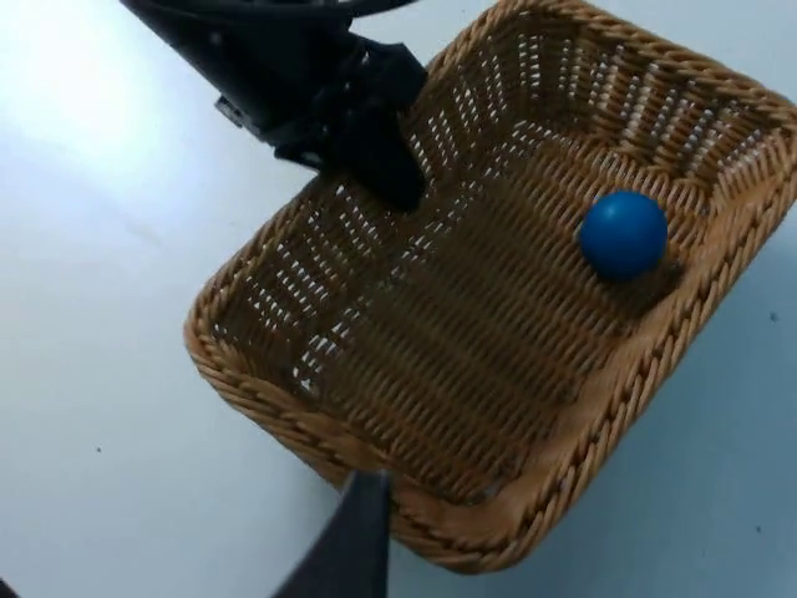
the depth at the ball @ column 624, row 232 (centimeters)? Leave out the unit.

41

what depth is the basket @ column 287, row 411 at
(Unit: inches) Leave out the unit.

12

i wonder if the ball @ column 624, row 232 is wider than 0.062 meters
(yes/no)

no

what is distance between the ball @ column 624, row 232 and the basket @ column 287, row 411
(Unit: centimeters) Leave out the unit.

21

